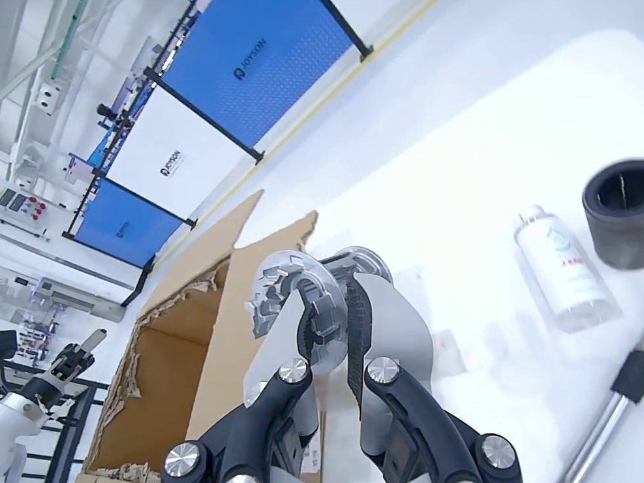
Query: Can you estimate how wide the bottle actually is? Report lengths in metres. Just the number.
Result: 0.04
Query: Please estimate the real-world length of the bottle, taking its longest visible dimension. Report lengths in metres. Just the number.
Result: 0.11
